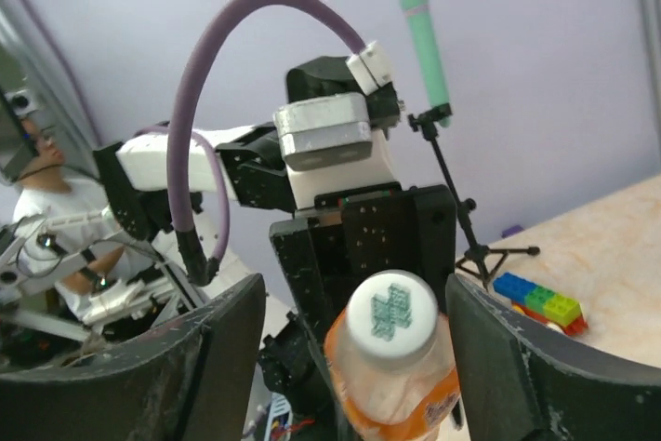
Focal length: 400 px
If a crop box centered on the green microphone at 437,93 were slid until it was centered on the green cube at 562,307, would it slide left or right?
right
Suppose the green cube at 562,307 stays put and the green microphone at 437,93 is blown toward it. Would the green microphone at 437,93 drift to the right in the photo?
yes
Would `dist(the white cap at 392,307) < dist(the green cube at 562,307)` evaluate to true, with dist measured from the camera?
yes
